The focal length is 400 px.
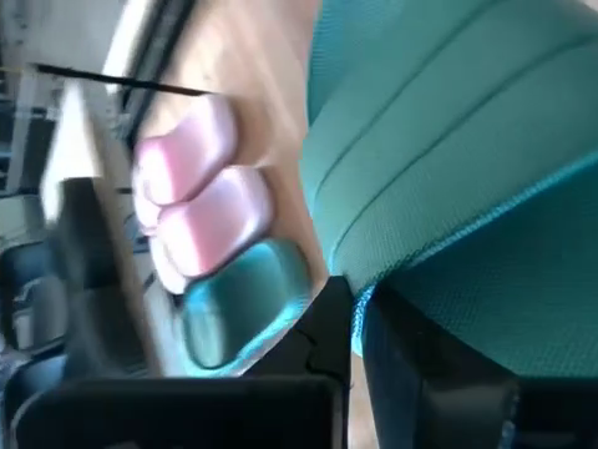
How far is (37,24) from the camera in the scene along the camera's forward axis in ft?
13.694

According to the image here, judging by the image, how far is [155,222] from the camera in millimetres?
513

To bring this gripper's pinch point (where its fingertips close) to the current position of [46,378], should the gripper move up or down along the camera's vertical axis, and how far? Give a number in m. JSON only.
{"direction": "down", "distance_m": 0.113}

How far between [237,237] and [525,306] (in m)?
0.321

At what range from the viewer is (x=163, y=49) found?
21.63 inches

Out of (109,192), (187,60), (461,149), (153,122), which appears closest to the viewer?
(461,149)

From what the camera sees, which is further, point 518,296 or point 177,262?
point 177,262

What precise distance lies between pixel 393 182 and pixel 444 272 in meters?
0.037

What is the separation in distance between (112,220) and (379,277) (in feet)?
0.909

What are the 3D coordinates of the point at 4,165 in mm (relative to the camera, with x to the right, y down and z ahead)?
(-2315, -466, 3307)

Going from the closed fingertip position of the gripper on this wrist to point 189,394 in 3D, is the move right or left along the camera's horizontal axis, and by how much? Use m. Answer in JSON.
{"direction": "left", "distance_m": 0.026}

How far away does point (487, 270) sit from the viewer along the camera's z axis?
12.3cm

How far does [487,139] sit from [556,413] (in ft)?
0.252

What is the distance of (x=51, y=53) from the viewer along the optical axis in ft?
12.978

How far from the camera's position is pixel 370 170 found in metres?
0.119

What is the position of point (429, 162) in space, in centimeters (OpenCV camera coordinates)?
(3.5, -1.6, 10.5)

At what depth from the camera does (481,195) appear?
3.56 inches

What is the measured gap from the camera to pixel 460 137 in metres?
0.102

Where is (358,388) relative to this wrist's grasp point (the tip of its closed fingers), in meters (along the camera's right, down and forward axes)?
(0.033, 0.119, 0.229)

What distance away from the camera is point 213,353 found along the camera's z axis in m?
0.434

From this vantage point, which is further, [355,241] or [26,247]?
[26,247]

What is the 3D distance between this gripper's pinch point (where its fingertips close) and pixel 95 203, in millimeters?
280

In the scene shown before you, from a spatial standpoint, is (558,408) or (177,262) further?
(177,262)

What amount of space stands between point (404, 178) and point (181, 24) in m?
0.509

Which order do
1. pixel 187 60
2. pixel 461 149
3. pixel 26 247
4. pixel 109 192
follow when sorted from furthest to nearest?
pixel 187 60 > pixel 26 247 > pixel 109 192 > pixel 461 149

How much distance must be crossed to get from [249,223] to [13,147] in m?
3.824

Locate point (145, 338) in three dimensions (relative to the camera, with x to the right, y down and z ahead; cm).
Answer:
(-10.4, 7.8, 28.0)
